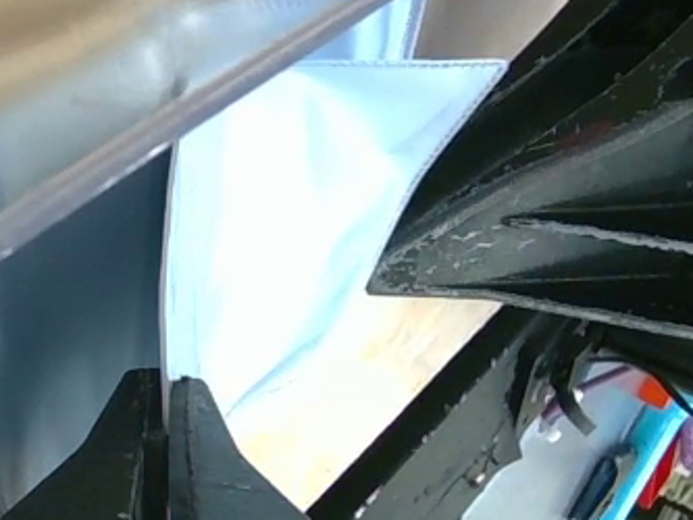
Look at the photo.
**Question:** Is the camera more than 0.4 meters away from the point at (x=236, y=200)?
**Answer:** No.

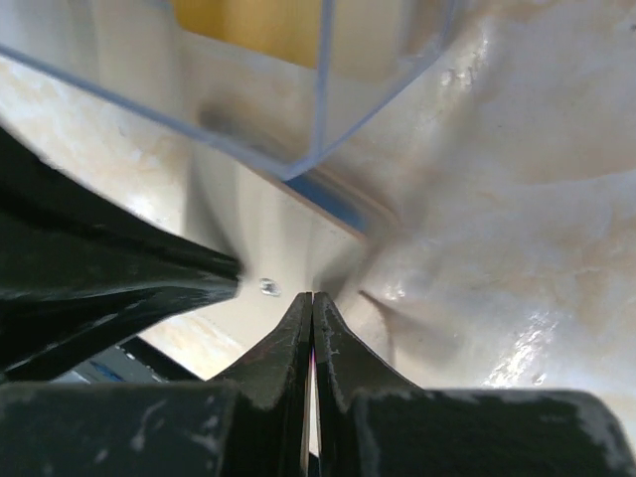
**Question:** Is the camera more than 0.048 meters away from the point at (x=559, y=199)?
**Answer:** Yes.

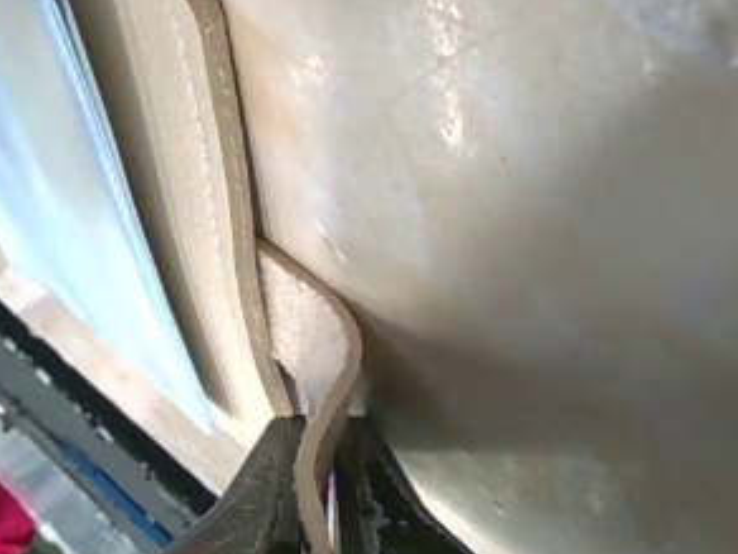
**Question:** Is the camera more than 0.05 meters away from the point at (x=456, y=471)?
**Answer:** Yes.

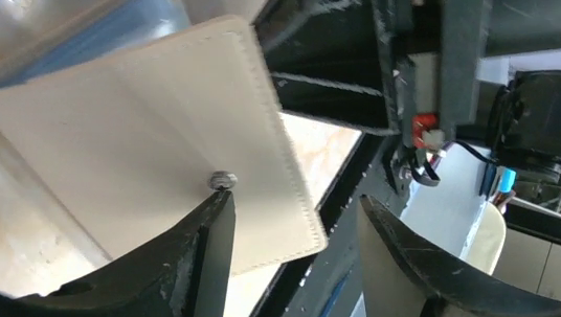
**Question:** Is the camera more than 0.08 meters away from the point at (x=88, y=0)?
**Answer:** Yes.

